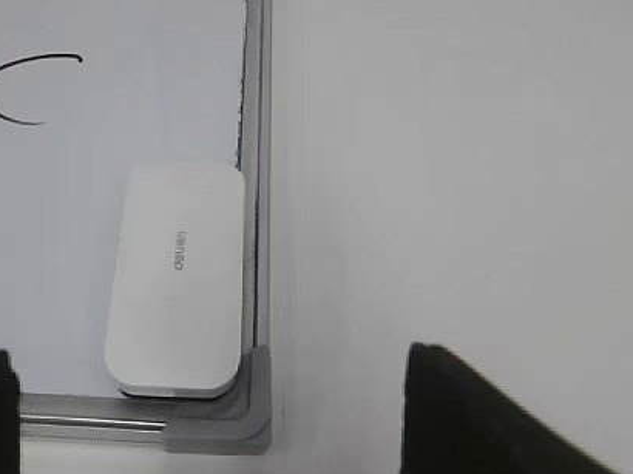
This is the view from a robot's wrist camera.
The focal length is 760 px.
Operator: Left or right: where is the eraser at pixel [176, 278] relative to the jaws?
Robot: Left.
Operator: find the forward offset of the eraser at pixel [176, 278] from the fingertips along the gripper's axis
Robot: 8 in.
